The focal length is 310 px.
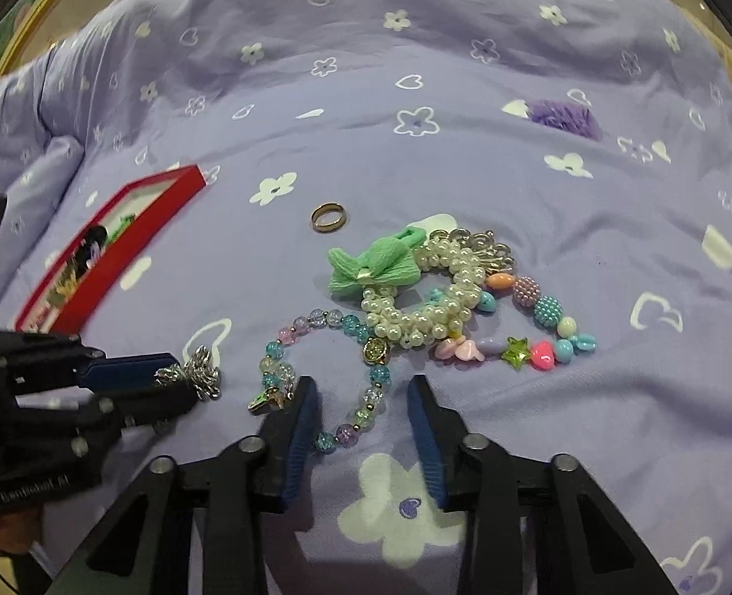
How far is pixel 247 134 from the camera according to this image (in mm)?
339

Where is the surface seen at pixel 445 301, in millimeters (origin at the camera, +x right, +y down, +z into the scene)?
(33, 1, 126)

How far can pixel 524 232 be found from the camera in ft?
0.530

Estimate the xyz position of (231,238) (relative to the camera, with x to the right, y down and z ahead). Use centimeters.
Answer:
(-10.0, -4.5, 21.3)

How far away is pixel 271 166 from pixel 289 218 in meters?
0.100

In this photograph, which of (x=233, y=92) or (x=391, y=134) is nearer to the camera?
(x=391, y=134)

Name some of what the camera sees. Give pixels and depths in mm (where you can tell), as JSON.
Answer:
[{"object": "colourful bead string", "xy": [548, 309]}, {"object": "pastel bead bracelet", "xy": [327, 362]}, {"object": "green bow", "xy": [373, 261], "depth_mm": 138}]

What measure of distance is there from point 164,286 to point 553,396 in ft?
0.799

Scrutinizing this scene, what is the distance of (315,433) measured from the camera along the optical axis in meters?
0.109

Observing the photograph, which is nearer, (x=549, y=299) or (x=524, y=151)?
(x=549, y=299)

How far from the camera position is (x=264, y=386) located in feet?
0.422

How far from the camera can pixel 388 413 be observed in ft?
0.363

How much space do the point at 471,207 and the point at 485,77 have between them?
0.288m

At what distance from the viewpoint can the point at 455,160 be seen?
0.713 ft

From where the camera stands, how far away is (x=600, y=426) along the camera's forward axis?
87 millimetres

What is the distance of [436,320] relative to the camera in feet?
0.405

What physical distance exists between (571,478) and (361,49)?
53.5 cm

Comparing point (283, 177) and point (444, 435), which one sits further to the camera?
point (283, 177)
